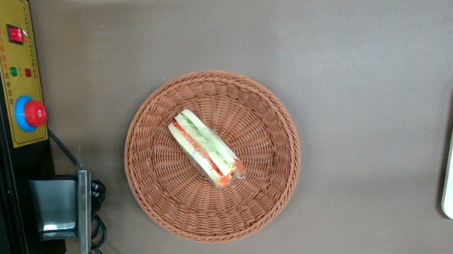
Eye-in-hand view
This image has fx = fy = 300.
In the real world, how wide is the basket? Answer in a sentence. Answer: The width of the basket is 0.292 metres.
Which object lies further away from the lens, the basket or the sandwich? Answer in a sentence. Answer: Of the basket and the sandwich, the one farther from the camera is the basket.
